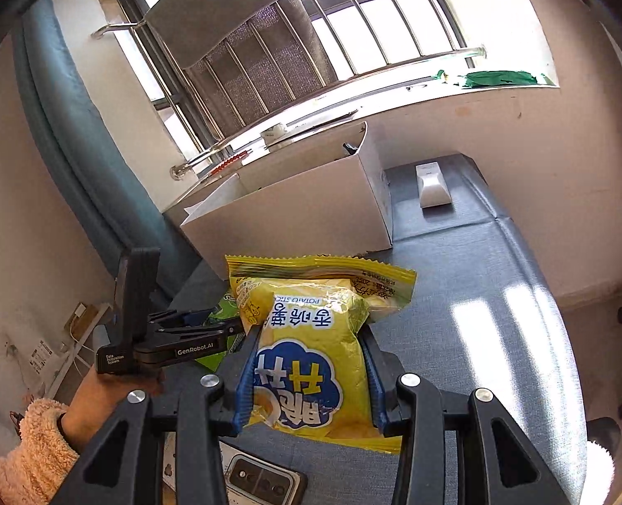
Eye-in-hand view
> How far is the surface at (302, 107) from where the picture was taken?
Roughly 89.3 centimeters from the viewpoint.
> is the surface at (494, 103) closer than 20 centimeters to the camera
No
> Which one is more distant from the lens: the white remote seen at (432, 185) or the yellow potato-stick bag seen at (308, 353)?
Looks like the white remote.
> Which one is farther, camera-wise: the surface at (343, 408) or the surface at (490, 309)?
It would be the surface at (490, 309).
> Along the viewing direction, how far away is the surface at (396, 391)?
Looks like 7.2 centimeters.
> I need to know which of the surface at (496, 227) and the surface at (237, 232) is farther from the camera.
I'd go with the surface at (237, 232).
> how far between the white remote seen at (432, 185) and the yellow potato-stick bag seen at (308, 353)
Around 30.8 centimeters.
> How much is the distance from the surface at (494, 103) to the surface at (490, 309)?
43.4 centimeters
